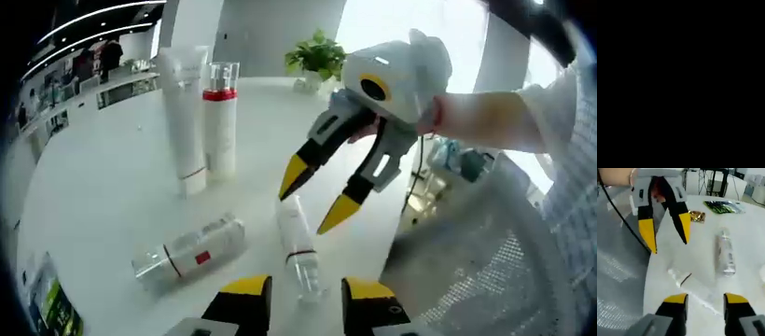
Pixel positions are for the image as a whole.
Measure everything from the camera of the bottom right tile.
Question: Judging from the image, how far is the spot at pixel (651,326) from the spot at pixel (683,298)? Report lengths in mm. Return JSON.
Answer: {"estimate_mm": 50}

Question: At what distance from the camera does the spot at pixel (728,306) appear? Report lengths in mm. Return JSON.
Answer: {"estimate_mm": 75}

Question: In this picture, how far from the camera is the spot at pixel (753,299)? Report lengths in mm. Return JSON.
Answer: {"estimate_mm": 179}

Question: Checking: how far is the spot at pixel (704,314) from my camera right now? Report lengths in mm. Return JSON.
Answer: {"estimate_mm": 190}

